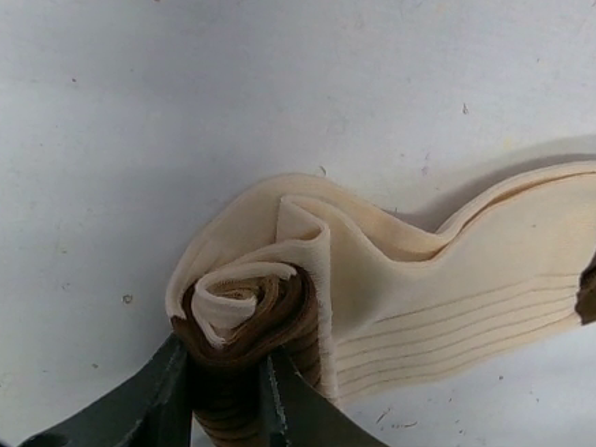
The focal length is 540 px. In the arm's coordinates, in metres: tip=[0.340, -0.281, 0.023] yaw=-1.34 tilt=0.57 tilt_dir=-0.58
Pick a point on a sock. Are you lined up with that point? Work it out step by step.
Sock: at (562, 244)
Where the gripper would land: (229, 344)
Gap right in the image ≈ 0.142 m
Gap up in the image ≈ 0.003 m
Image right, in the arm's axes = (cos(yaw), sin(yaw)) = (cos(-1.34), sin(-1.34)) = (0.229, -0.973)
Image up, in the arm's axes = (-sin(yaw), cos(yaw)) = (0.973, 0.229)
Move = gap right × image right + gap up × image up = 0.142 × (0.229, -0.973) + 0.003 × (0.973, 0.229) = (0.035, -0.137) m
New position = tip + move = (0.340, -0.281) + (0.035, -0.137) = (0.375, -0.418) m
Length of the move = √(0.035² + (-0.137)²) = 0.141 m
Lined up (within 0.02 m)? 0.141 ≥ 0.02, so no
